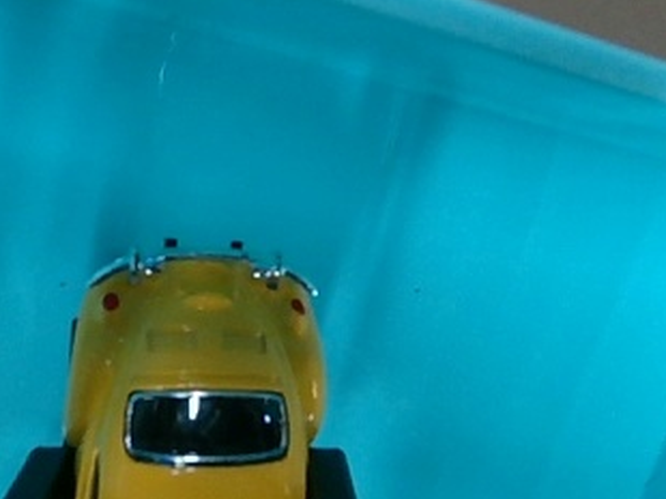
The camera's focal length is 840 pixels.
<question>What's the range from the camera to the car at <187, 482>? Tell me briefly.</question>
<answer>5.4 in, roughly.</answer>
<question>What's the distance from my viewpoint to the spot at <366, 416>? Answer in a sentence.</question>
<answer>It's roughly 8.2 in from the lens.</answer>
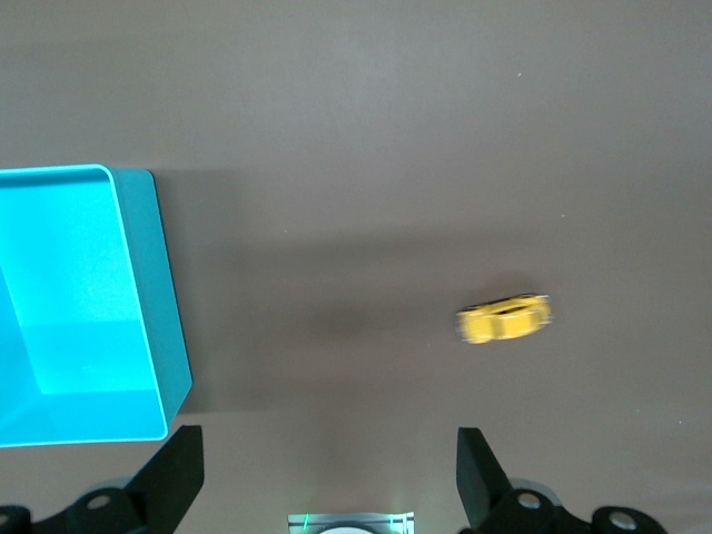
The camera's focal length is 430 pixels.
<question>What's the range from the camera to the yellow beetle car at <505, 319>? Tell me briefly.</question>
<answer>20.8 in, roughly.</answer>
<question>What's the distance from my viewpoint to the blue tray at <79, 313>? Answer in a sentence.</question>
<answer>It's roughly 22.6 in from the lens.</answer>
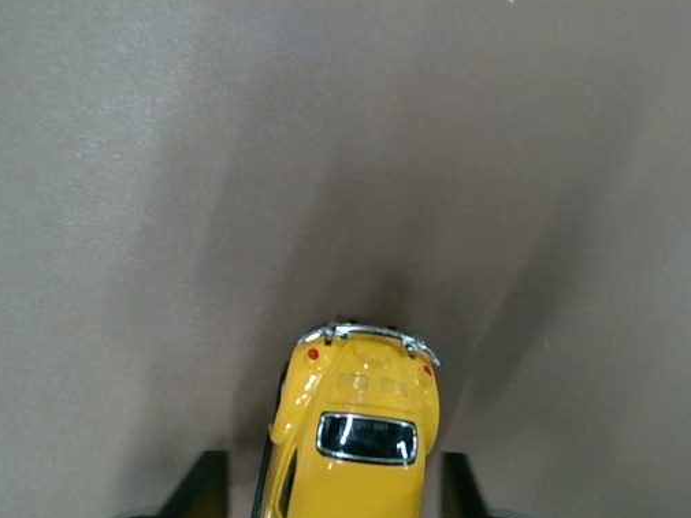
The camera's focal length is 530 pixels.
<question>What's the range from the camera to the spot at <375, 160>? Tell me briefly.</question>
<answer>5.7 in, roughly.</answer>
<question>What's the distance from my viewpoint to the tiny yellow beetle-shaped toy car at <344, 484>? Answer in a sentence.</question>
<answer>It's roughly 5.1 in from the lens.</answer>
